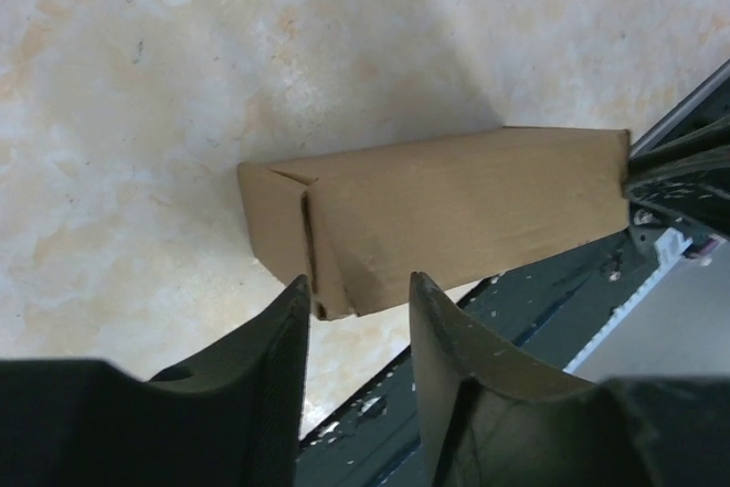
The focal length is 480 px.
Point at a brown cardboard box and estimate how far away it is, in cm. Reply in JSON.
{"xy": [456, 208], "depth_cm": 19.2}
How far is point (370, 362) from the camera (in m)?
0.307
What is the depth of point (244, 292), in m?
0.260
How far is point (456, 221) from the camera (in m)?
0.192
